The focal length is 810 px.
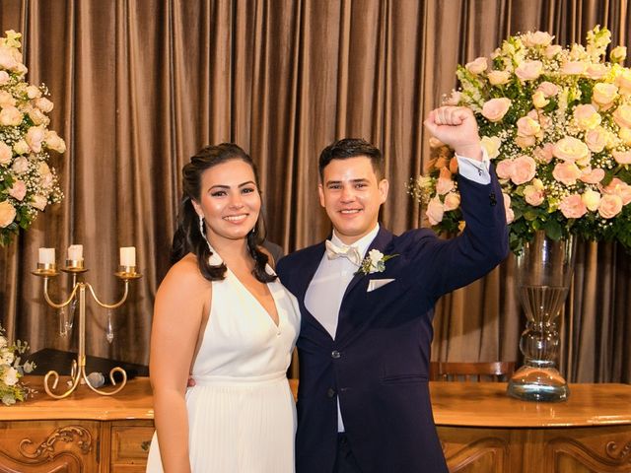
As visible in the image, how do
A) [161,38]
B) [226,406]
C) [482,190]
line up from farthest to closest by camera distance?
[161,38] → [226,406] → [482,190]

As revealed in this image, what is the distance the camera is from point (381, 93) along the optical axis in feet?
16.2

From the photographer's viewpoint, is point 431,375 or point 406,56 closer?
point 431,375

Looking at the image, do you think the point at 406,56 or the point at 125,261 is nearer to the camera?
the point at 125,261

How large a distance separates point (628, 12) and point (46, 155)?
3.66 m

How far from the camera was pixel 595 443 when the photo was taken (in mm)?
3273

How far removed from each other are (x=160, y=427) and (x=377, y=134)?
2.75 m

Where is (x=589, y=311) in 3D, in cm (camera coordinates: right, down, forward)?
(172, 47, 511)

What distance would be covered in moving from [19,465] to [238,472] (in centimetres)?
101

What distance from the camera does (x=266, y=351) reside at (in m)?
2.83

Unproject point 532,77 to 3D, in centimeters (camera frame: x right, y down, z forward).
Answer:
(86, -63, 323)

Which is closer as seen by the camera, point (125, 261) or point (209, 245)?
point (209, 245)

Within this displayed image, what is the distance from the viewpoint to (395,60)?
4965 mm

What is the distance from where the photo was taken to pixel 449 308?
5.01m

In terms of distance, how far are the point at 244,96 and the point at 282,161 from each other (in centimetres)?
45

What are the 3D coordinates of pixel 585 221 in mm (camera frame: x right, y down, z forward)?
(1112, -63, 3357)

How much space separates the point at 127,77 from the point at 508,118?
7.91ft

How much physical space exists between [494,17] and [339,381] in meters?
3.12

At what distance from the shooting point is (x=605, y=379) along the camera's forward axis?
17.0 ft

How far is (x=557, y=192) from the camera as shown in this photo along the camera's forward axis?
10.6 ft

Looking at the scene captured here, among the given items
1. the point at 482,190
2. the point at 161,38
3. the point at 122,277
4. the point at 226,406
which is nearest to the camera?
the point at 482,190

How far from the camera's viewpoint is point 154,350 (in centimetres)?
266

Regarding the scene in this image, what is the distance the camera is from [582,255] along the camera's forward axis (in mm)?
5117
